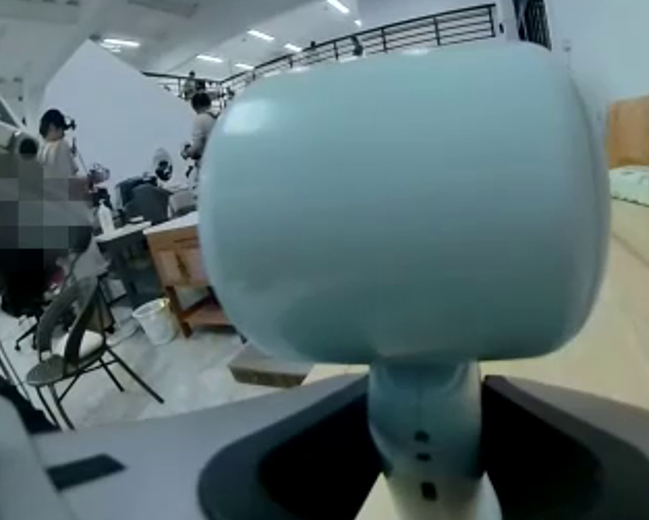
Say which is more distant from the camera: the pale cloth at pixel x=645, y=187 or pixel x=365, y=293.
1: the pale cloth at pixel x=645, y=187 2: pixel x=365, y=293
1: the pale cloth at pixel x=645, y=187
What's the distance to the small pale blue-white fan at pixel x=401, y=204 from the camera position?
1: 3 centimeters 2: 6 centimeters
2: 6 centimeters
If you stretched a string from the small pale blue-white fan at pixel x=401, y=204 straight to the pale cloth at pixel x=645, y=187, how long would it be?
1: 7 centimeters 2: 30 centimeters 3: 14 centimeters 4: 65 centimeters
4: 65 centimeters
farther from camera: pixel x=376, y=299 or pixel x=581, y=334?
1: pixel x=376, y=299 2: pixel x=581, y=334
2: pixel x=581, y=334
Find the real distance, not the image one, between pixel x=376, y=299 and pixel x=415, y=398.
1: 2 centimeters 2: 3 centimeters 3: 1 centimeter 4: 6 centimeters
2: 3 centimeters
